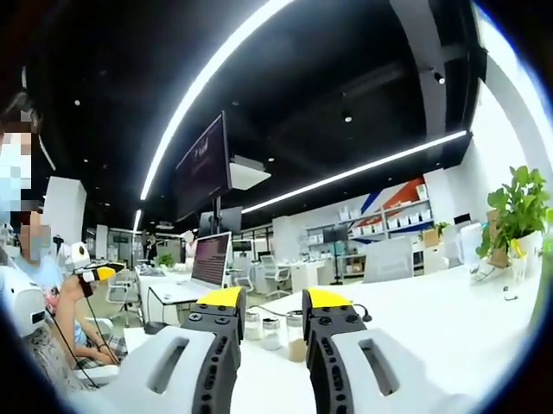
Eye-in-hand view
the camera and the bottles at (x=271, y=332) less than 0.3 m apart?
no

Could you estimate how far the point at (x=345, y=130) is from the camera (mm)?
approx. 2724 mm

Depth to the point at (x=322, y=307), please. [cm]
approx. 7.8 cm

